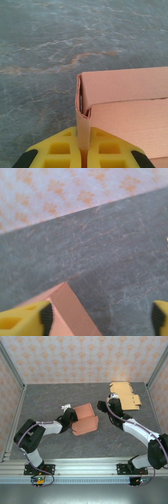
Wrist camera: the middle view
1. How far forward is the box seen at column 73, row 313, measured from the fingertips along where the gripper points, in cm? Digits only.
7
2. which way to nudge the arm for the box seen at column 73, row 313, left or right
left
